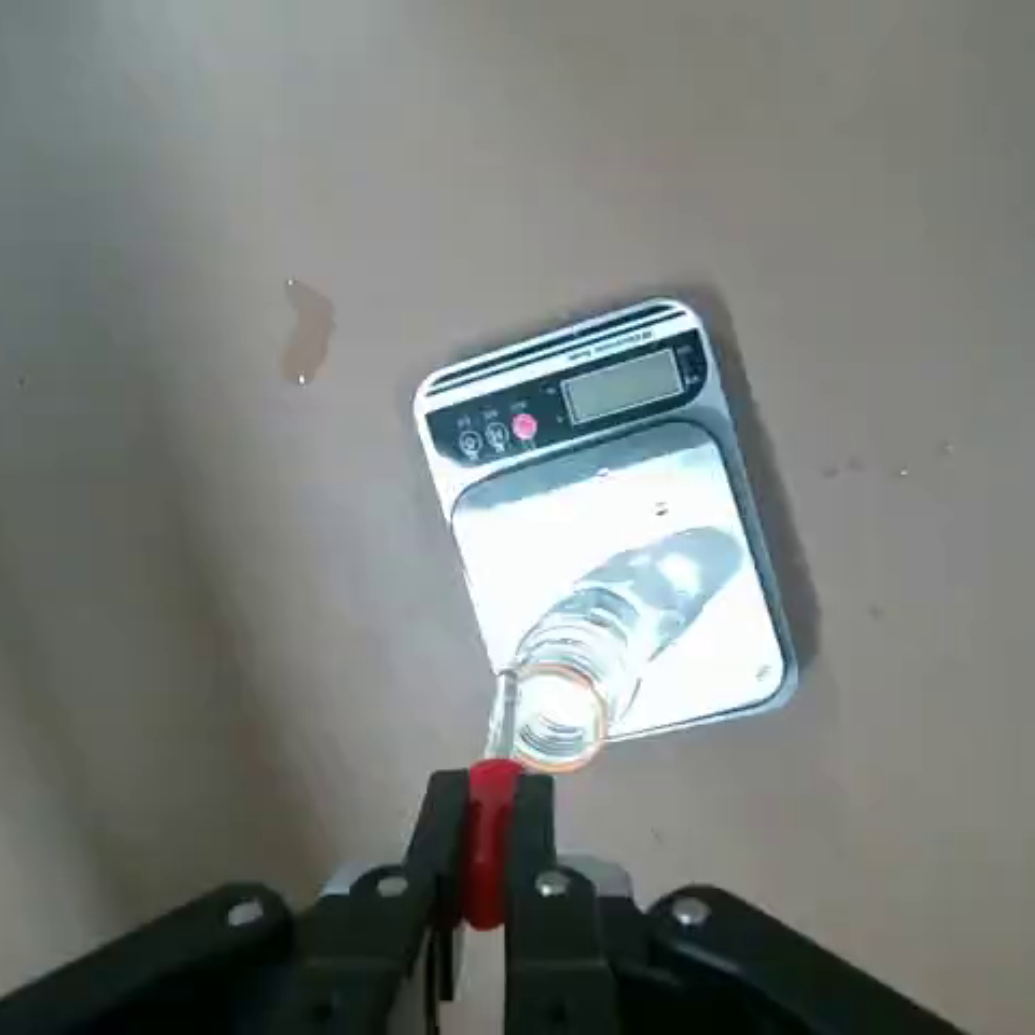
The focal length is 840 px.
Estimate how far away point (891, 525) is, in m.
0.40
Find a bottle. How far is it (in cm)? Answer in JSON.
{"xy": [570, 680], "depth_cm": 30.4}
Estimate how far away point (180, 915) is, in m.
0.10
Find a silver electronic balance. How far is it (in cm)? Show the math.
Pixel: (578, 443)
Edges: (467, 576), (747, 492)
Apparent span = sqrt((747 - 467)^2 + (576 - 492)^2) = 292 px
Real span: about 14.0 cm
Distance from the camera = focal length * real span / apparent span = 840 * 14.0 / 292 = 40.3 cm
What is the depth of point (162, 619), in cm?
49.6
